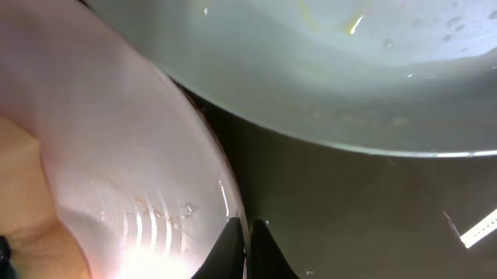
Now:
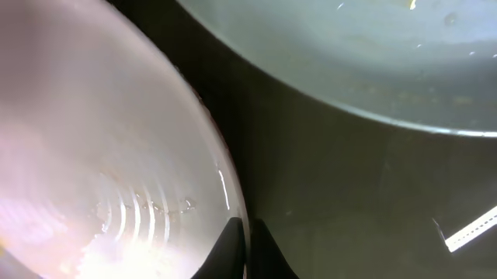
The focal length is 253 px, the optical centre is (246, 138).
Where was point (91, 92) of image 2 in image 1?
[79, 125]
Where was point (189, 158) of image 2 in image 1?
[175, 181]
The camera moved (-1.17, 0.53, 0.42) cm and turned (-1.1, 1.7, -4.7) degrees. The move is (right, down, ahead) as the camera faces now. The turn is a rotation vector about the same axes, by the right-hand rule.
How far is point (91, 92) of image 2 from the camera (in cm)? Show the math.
Match in image 1: (79, 125)
Lens distortion: small
With the camera's turn undone = (79, 125) rotated by (1.1, -1.7, 4.7) degrees = (70, 106)
Disparity in x = 70 - 91 = -21 px
Pixels from centre = 70 - 246 = -176 px
Depth = (focal length · move right - pixels from centre · move ahead) / disparity = (253 · (-1.17) - (-176) · 0.42) / (-21) = (-296.01 - (-73.92)) / (-21) = -222.09 / (-21) = 10.6 cm
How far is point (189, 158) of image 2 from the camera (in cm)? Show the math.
Match in image 1: (175, 181)
Lens distortion: small
With the camera's turn undone = (175, 181) rotated by (1.1, -1.7, 4.7) degrees = (164, 170)
Disparity in x = 164 - 189 = -25 px
Pixels from centre = 164 - 246 = -82 px
Depth = (focal length · move right - pixels from centre · move ahead) / disparity = (253 · (-1.17) - (-82) · 0.42) / (-25) = (-296.01 - (-34.44)) / (-25) = -261.57 / (-25) = 10.5 cm
